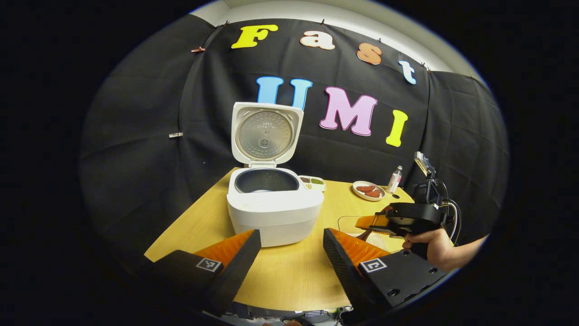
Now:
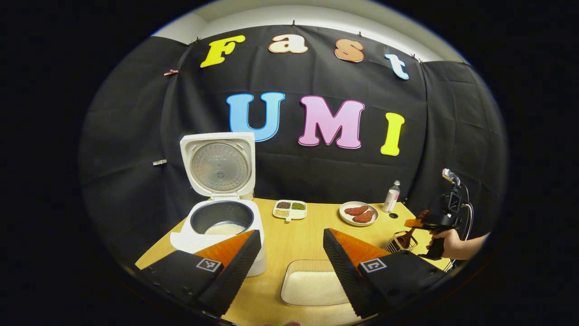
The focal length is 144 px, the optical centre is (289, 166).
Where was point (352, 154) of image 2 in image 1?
[362, 140]
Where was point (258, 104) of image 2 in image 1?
[288, 88]
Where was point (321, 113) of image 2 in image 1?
[341, 102]
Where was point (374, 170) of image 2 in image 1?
[378, 156]
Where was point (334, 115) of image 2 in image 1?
[351, 105]
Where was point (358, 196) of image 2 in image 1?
[365, 178]
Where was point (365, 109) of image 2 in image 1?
[377, 104]
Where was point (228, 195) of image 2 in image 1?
[266, 163]
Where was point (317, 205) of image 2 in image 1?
[332, 182]
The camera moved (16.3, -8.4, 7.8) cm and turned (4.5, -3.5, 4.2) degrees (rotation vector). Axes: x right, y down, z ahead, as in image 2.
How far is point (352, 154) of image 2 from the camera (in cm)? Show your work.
In image 1: (362, 140)
Lens distortion: too large to triangulate
Depth by eye ≈ 71.7 cm
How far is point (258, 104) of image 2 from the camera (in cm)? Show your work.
In image 1: (288, 88)
Lens distortion: too large to triangulate
Depth by eye ≈ 69.6 cm
